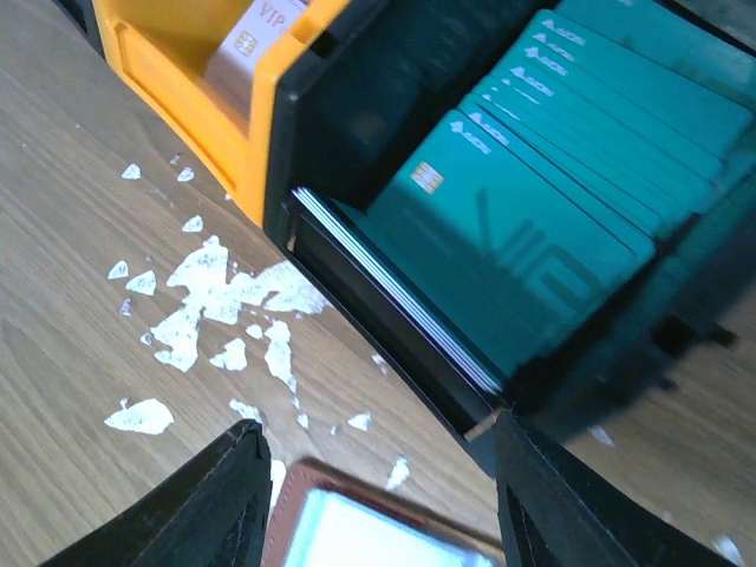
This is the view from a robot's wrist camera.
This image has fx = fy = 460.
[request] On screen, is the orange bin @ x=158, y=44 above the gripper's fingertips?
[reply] Yes.
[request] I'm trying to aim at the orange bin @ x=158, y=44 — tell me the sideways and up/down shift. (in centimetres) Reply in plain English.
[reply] Just 9.7 cm left and 7.8 cm up.
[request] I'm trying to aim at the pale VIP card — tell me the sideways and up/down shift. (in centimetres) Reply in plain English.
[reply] Just 5.2 cm left and 8.9 cm up.
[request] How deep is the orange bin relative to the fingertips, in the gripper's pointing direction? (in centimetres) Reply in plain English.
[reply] Something like 15.5 cm.
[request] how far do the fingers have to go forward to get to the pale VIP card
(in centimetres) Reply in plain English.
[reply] Still 17.5 cm.
